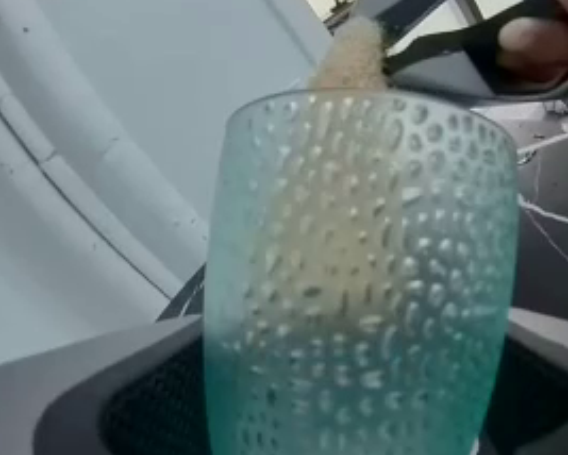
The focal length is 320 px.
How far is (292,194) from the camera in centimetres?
7.2

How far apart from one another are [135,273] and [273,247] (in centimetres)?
73.6

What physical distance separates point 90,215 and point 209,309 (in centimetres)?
69.1

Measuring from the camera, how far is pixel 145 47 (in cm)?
72.6

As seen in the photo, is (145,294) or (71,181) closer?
(71,181)

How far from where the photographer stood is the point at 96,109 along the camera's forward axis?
0.600 m

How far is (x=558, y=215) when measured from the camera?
0.221 meters

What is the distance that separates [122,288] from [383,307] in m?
0.765

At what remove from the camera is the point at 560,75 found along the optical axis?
6.6 cm

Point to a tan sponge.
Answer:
(345, 62)

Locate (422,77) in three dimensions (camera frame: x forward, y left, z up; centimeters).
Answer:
(8.3, -4.1, 4.4)

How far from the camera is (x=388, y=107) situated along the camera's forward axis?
0.064 metres

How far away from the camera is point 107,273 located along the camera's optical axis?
27.49 inches

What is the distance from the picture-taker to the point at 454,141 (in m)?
0.064

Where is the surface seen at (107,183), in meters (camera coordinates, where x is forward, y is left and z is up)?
(0.650, 0.374, 0.079)

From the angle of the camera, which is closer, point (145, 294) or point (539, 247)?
point (539, 247)

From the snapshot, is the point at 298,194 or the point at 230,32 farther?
the point at 230,32

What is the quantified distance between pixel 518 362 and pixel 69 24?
1007 mm
